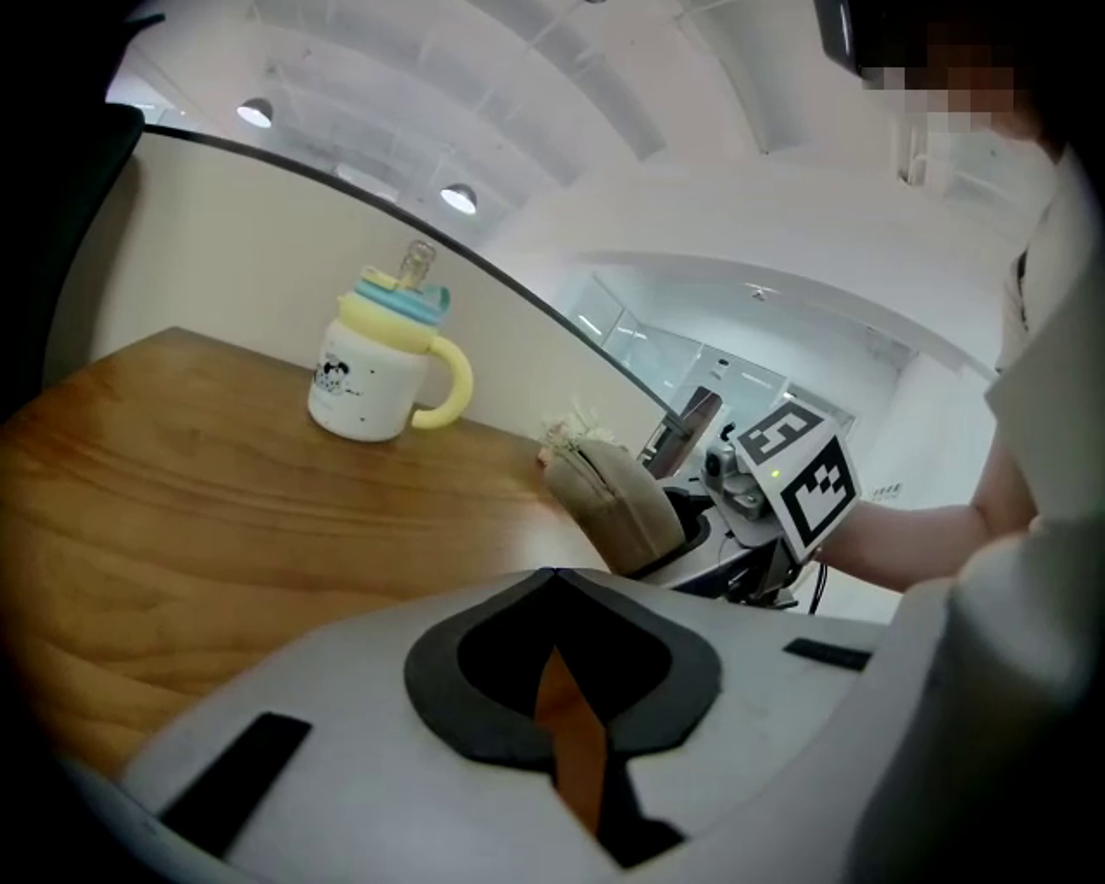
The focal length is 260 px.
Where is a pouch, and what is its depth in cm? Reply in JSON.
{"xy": [613, 499], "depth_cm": 14.3}
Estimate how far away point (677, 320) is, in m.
3.371
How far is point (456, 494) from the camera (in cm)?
26.7
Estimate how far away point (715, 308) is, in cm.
295.0
